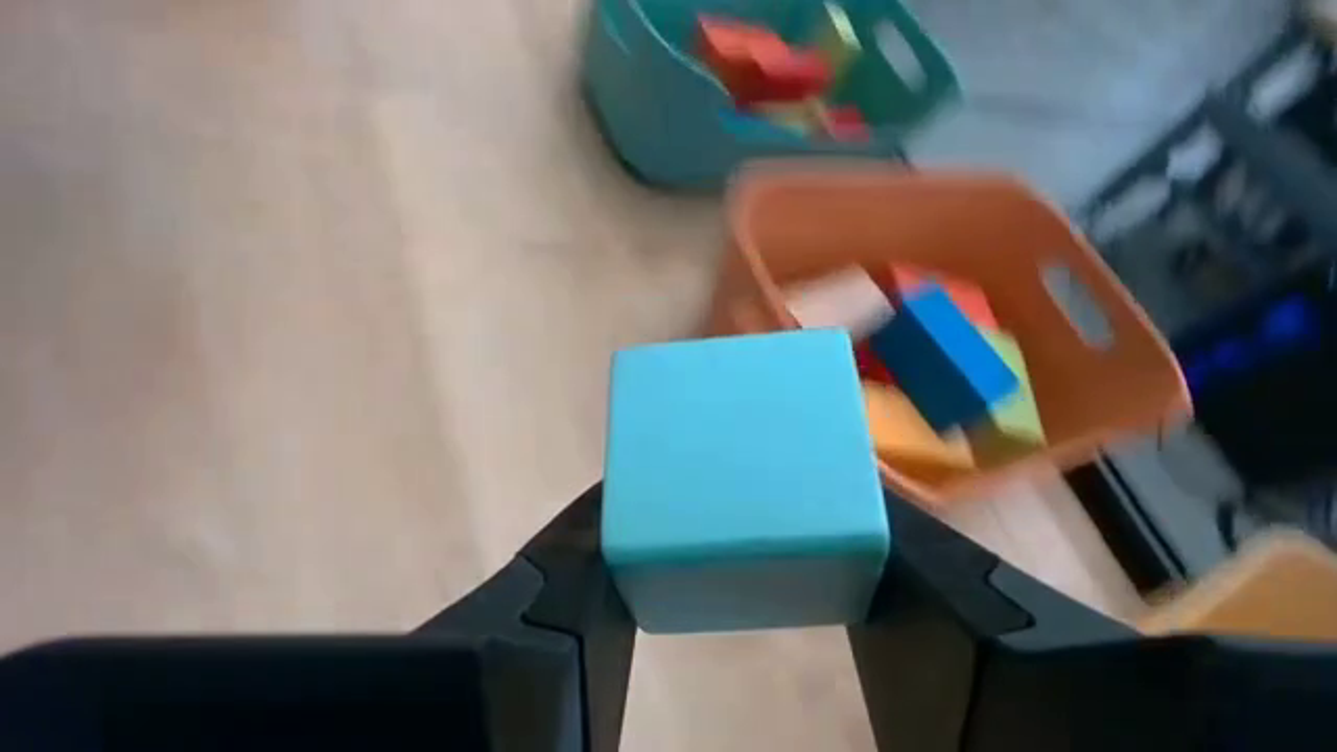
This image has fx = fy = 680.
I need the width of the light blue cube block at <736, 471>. 3.2 centimetres
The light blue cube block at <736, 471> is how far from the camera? 8.0 centimetres
